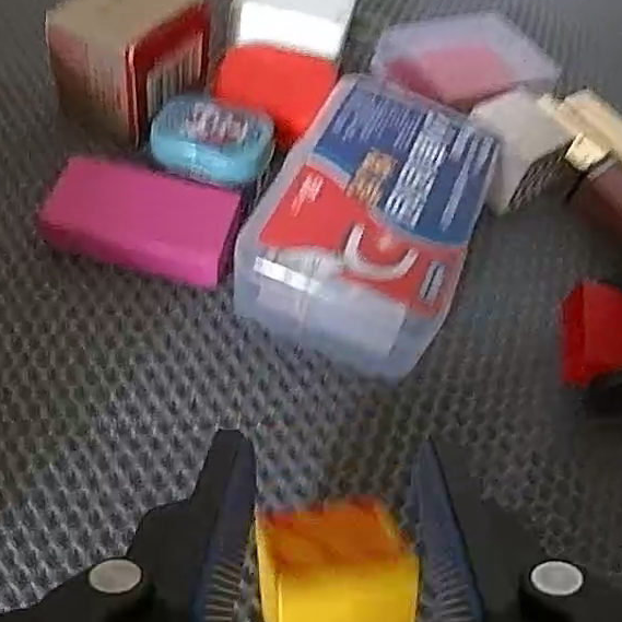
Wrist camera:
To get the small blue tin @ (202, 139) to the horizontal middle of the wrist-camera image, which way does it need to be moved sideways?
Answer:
Right.
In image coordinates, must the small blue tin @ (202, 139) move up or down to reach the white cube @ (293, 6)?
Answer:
Up.
